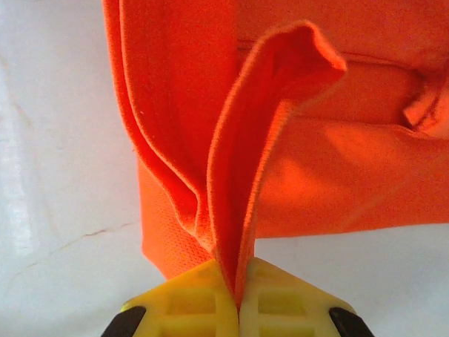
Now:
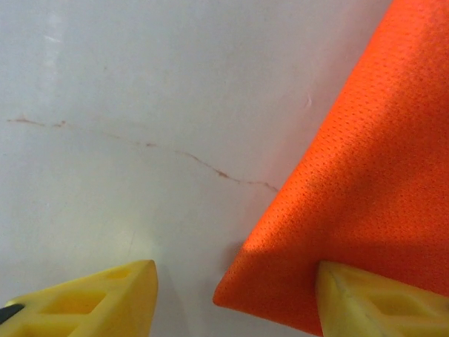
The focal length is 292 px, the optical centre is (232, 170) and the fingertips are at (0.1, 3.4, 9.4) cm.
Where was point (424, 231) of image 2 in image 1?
[285, 195]
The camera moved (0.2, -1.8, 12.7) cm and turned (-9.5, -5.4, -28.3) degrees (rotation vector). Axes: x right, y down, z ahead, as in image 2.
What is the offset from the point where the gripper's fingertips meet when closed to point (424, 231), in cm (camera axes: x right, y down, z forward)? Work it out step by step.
Match in image 1: (285, 195)
Lens distortion: small
With the camera's turn undone = (285, 195) rotated by (9.5, 5.4, 28.3) degrees = (306, 178)
Disparity in x = 306 - 424 = -118 px
Pixels from centre = 306 - 232 = 74 px
Depth = (focal length · move right - pixels from centre · move ahead) / disparity = (292 · 0.2 - 74 · 12.7) / (-118) = (58.4 - 939.8) / (-118) = -881.4 / (-118) = 7.5 cm
Right of the camera = (x - centre x) · depth / focal length = (424 - 232) · 7.5 / 292 = 4.9 cm
Down from the camera = (y - centre y) · depth / focal length = (231 - 170) · 7.5 / 292 = 1.6 cm
Offset = (right, down, depth) - fingertips = (4.9, 1.6, 7.5) - (0.1, 3.4, 9.4) = (4.8, -1.8, -1.9) cm
Would the fingertips close on that exact spot? no
